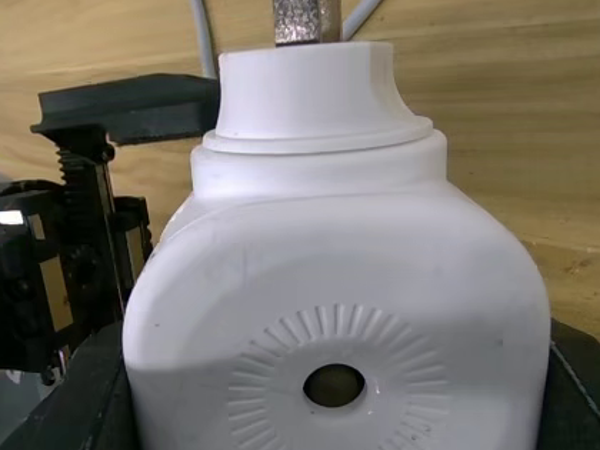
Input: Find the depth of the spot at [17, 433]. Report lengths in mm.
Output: 61 mm
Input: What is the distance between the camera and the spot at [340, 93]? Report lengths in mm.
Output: 72 mm
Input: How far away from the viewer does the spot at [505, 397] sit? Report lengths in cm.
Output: 7.3 cm
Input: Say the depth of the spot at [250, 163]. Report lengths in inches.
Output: 2.8 in
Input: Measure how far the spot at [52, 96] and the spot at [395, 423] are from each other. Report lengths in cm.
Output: 11.5 cm
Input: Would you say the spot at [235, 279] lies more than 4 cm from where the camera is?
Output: yes
